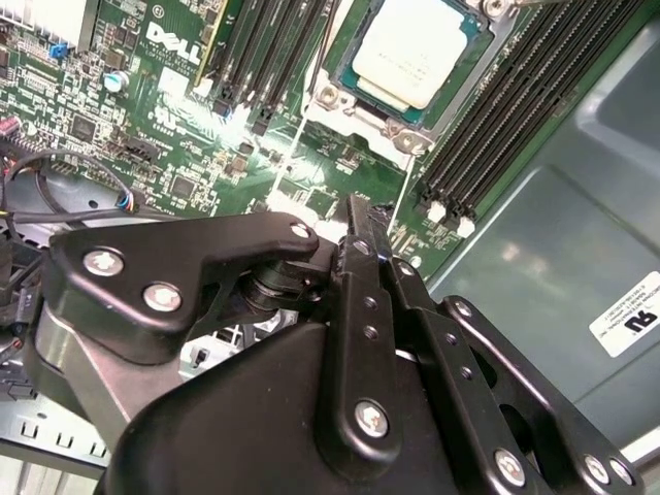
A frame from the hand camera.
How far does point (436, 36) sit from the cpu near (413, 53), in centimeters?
1.2
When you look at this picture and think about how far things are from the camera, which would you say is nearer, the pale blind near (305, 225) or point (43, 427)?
not in this picture
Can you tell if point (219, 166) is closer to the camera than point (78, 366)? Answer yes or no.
no
